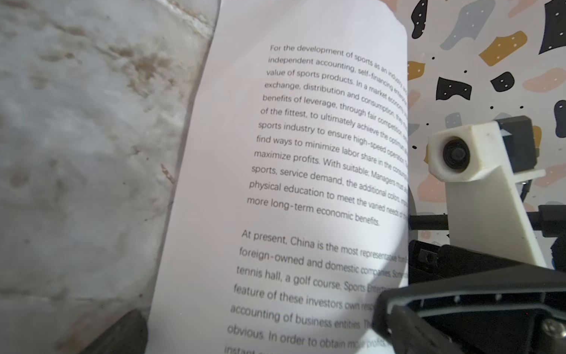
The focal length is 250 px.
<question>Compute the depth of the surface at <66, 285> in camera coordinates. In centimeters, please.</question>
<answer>7.6</answer>
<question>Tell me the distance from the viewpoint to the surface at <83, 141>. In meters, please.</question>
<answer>0.084</answer>
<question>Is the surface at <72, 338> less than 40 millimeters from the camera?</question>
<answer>no</answer>
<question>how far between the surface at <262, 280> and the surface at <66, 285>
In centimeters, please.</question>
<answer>6.7</answer>
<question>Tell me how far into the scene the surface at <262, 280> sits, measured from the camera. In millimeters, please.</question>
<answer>98</answer>
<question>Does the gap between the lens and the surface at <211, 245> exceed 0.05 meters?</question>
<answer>yes</answer>
